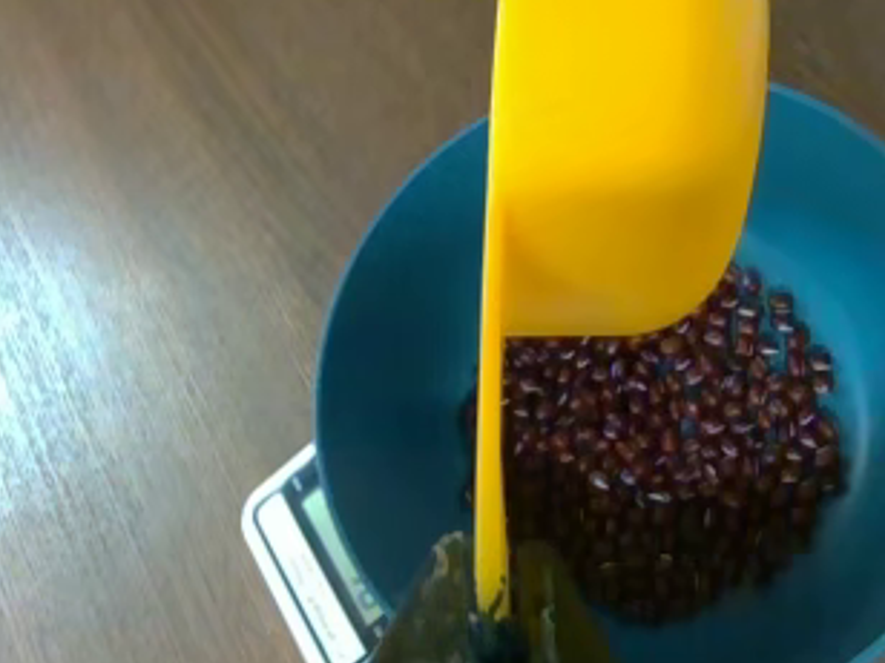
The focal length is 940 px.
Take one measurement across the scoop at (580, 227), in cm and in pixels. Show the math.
Physical size ≈ 2.8 cm
Opposite edges: (487, 220), (736, 240)
Size in pixels = √((736 − 487)² + (240 − 220)²) = 250 px
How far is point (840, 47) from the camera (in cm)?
36.8
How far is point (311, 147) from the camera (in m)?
0.41
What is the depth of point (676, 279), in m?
0.10
